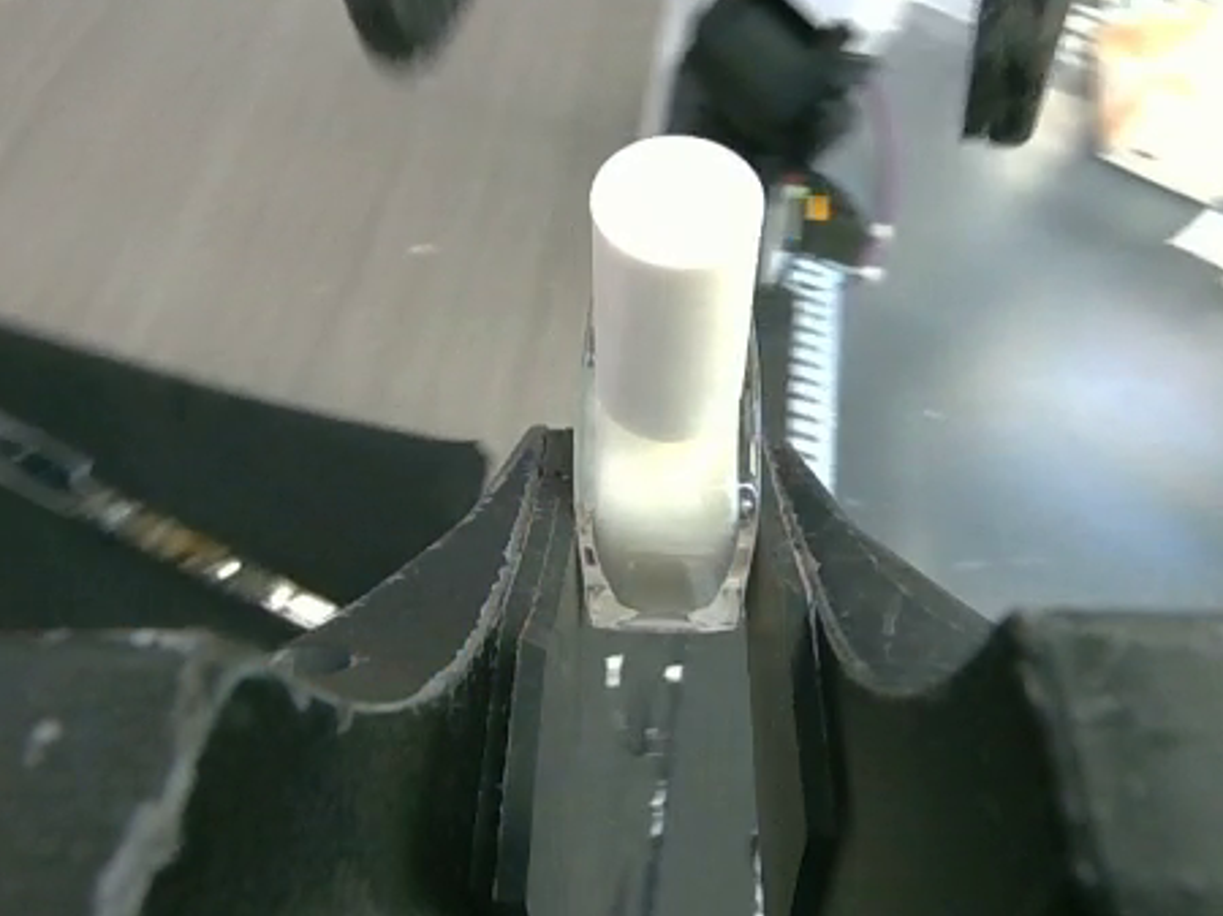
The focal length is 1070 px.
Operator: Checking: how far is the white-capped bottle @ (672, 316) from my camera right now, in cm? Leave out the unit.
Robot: 9.7
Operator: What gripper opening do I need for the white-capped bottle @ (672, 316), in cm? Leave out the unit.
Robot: 1.6
